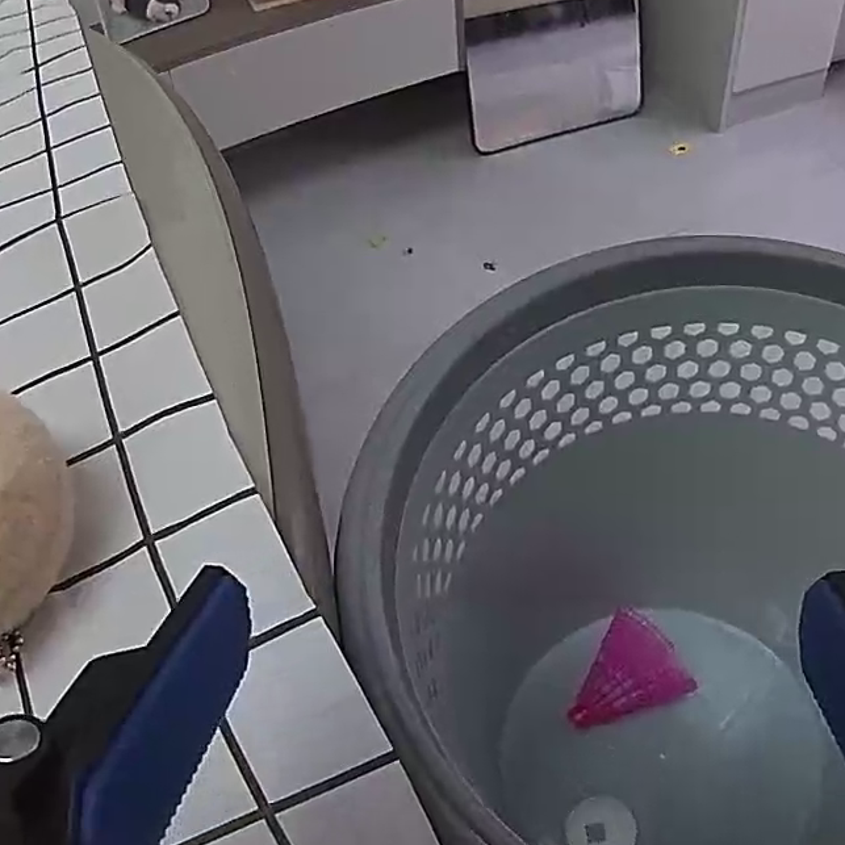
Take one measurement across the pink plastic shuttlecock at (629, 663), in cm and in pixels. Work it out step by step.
Physical size: about 5.9 cm
Edges: (579, 689), (672, 642)
Apparent size = sqrt((672 - 579)^2 + (689 - 642)^2) = 104 px
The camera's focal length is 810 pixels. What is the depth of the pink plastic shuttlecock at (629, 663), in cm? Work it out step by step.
Depth = focal length * physical size / apparent size = 810 * 5.9 / 104 = 46.0 cm
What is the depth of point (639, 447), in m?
0.363
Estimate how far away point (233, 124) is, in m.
1.297
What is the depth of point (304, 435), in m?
0.235
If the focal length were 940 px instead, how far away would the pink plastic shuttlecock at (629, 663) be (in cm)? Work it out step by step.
Depth = focal length * physical size / apparent size = 940 * 5.9 / 104 = 53.3 cm
